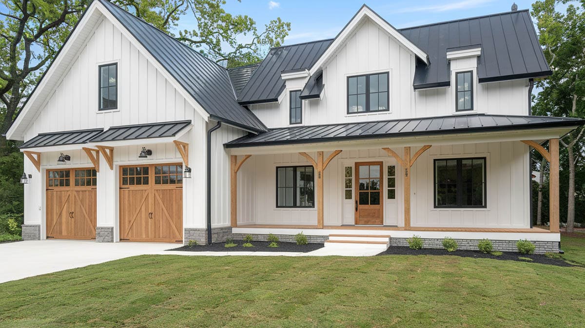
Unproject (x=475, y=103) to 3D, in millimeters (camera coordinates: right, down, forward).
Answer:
(5324, -1777, 12977)

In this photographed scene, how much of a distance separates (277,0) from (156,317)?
33.0m

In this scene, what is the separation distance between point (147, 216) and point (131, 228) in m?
0.68

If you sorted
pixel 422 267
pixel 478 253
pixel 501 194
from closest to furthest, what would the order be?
pixel 422 267, pixel 478 253, pixel 501 194

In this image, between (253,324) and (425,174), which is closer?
(253,324)

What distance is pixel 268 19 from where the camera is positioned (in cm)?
2800

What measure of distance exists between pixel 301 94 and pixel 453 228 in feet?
21.6

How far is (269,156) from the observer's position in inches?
615

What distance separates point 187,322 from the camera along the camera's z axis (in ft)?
16.8

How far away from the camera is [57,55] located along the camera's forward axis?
14.6m

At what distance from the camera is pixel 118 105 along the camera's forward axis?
14.2 meters

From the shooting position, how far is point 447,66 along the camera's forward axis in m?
13.6

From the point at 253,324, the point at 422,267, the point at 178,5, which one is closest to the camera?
the point at 253,324

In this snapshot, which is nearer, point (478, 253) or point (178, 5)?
point (478, 253)

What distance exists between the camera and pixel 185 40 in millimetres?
26750

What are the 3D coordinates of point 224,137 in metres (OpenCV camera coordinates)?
(-2.09, -0.81, 13.70)

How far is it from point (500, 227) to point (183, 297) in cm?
976

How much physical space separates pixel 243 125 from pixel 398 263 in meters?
7.02

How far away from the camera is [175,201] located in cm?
1336

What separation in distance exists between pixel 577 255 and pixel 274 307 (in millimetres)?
8633

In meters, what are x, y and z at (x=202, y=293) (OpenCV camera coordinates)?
(-1.30, 1.86, 6.39)

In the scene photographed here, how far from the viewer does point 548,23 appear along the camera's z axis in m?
19.3

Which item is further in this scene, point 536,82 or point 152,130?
point 536,82
